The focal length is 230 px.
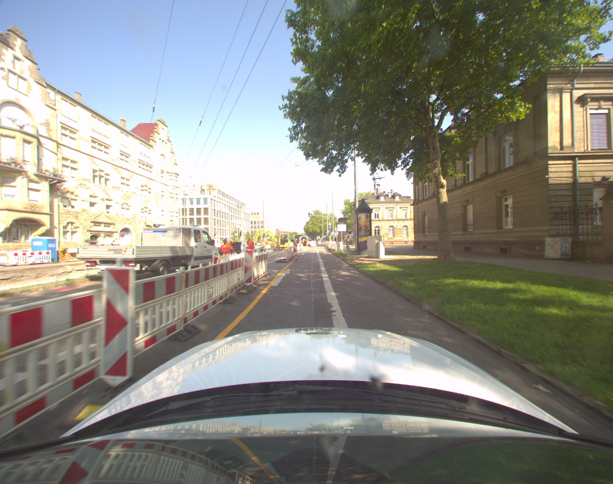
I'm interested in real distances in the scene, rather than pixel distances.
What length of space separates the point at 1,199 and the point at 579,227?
42.1 meters

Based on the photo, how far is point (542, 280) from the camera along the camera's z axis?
252 inches

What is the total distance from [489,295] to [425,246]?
21.6 metres

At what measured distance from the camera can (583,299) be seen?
182 inches

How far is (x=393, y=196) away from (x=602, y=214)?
47548 mm

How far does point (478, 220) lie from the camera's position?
1700cm

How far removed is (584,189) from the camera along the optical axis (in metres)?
11.9

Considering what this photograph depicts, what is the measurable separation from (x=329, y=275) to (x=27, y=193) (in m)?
30.1

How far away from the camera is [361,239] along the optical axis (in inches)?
841

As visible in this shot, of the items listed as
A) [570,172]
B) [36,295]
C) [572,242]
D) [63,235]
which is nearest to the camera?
[36,295]

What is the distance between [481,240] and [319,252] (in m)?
16.2

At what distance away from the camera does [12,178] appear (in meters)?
20.9

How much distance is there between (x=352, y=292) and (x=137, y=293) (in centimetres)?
553

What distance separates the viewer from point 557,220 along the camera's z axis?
11866 mm

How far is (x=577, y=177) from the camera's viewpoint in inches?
465

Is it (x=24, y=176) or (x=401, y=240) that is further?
(x=401, y=240)

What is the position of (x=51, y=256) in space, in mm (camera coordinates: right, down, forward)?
(-21731, 1278, 19206)

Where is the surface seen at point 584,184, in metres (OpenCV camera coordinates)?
(14.14, -2.84, 11.87)

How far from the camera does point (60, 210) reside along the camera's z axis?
25442mm

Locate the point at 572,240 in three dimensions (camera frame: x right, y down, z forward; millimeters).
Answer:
(12501, -4, 10942)

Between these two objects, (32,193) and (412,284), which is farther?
(32,193)

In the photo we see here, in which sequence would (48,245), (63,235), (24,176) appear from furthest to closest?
(63,235)
(24,176)
(48,245)

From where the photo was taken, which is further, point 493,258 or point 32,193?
point 32,193
